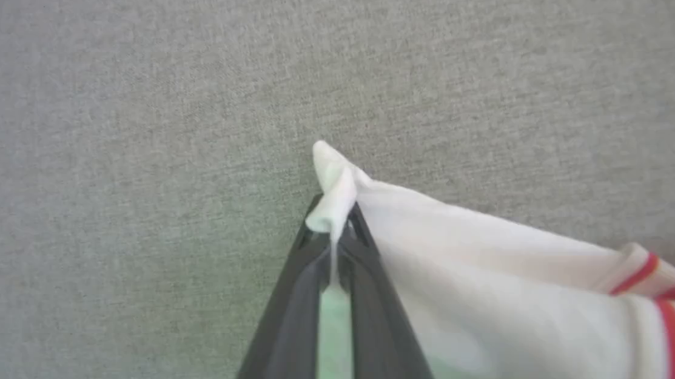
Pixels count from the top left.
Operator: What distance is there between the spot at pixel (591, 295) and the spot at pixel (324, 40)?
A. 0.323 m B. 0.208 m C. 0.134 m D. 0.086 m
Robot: C
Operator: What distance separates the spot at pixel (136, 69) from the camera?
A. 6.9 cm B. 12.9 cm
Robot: B
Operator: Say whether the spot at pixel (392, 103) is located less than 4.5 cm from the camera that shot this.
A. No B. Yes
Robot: A
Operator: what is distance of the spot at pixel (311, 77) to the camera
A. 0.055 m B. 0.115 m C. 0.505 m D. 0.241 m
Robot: B
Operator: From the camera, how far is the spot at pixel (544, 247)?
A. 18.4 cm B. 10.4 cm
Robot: B
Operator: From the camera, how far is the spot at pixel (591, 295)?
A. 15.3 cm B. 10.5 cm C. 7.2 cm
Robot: B
